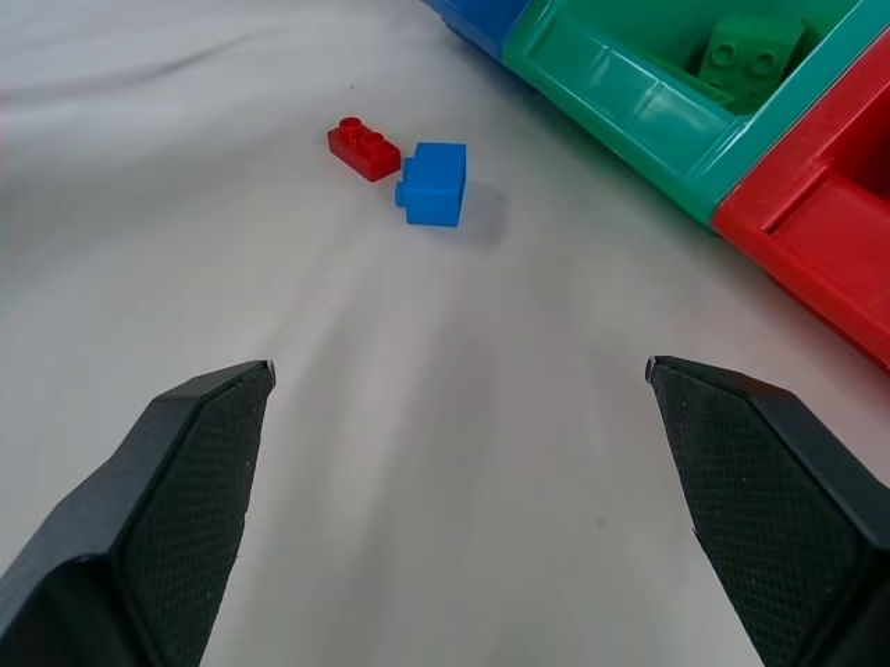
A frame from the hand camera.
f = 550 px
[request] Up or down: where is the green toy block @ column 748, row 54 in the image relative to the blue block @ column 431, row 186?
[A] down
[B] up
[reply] B
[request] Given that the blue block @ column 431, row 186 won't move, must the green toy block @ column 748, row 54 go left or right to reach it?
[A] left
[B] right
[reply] A
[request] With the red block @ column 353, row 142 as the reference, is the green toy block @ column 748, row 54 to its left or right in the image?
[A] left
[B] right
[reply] B
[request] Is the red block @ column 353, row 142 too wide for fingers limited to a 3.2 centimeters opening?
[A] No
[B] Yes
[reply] A
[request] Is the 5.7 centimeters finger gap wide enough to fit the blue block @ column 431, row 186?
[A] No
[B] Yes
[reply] B
